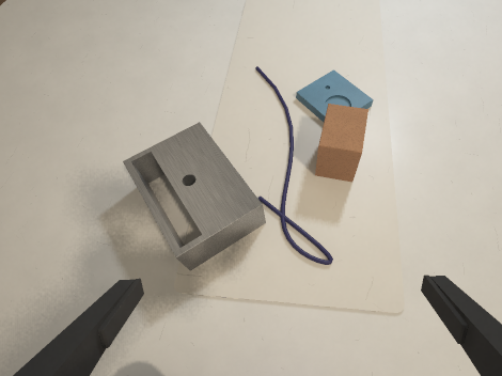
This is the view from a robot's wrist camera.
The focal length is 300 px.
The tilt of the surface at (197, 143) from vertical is 90°.
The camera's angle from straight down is 32°.
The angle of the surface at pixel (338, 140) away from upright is 90°.
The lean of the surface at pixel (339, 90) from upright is 88°.
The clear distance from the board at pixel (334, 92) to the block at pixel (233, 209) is 5.6 inches.
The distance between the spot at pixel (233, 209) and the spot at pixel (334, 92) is 9.3 inches.
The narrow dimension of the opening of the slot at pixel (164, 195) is 0.9 inches.
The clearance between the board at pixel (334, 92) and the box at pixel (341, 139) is 0.5 inches.
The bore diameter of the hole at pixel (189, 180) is 0.6 inches.
